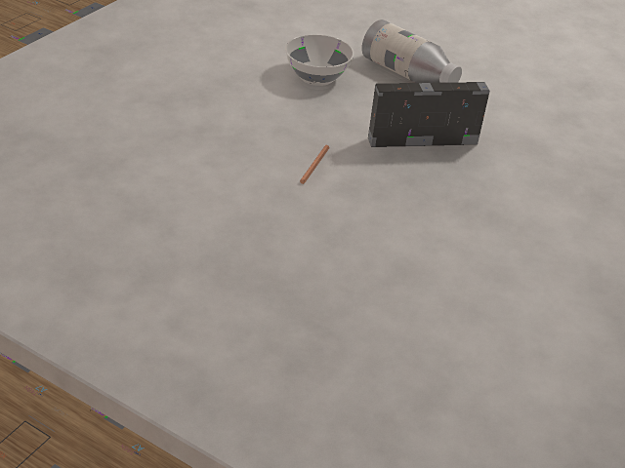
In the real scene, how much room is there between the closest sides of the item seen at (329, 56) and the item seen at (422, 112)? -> around 11 centimetres
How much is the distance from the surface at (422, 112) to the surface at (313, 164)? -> around 14 centimetres
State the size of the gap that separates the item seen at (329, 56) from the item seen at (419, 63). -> around 3 centimetres
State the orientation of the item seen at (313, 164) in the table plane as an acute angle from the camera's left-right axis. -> around 69 deg
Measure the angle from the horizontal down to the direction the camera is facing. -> around 39 deg
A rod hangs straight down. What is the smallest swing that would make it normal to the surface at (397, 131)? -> around 90 deg
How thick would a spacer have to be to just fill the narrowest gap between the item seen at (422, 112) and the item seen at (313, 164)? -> around 5 centimetres
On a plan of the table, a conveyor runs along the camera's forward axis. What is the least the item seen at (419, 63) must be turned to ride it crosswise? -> around 43 deg
